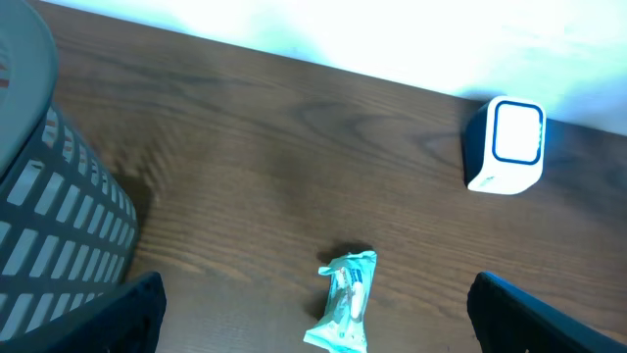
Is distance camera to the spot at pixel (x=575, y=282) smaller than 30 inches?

Yes.

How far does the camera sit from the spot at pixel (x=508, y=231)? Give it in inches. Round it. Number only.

18

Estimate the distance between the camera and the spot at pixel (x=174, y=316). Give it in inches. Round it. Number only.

15

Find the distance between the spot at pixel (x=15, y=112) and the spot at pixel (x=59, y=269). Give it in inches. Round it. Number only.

5

